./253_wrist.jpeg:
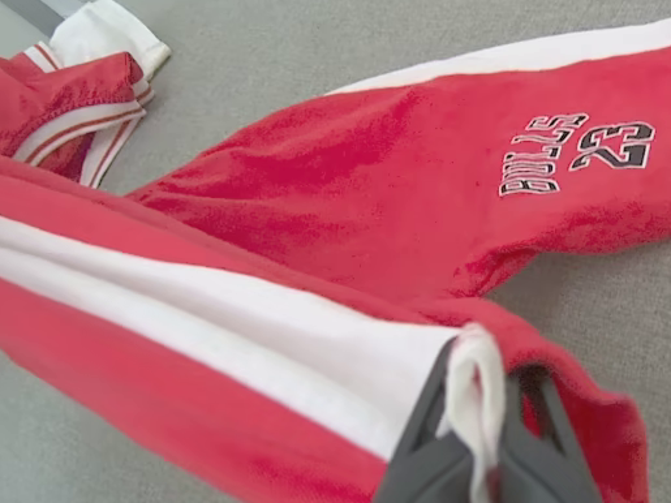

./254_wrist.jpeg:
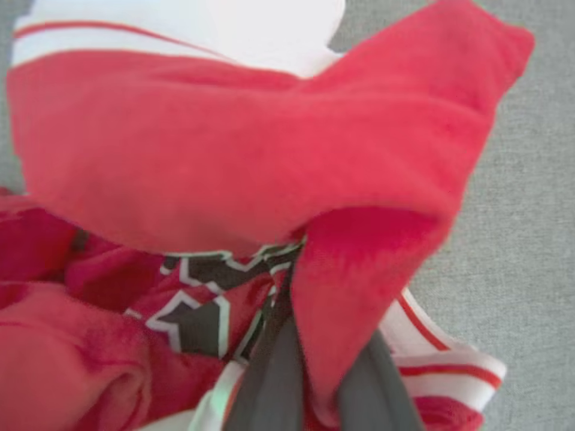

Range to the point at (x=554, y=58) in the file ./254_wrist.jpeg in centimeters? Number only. 13.3
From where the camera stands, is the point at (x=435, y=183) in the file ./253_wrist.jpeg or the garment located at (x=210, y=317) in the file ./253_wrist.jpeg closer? garment located at (x=210, y=317) in the file ./253_wrist.jpeg
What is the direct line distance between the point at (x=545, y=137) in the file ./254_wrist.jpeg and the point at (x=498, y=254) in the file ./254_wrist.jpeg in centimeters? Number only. 6.2
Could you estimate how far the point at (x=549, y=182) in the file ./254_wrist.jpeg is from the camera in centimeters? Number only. 12.8
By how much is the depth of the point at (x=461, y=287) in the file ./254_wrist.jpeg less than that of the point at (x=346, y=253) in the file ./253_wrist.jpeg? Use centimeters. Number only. 18.4
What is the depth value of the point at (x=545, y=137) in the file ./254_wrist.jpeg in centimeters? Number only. 13.0
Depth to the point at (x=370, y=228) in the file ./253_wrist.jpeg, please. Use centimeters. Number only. 31.2
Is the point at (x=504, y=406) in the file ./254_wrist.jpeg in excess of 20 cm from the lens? no
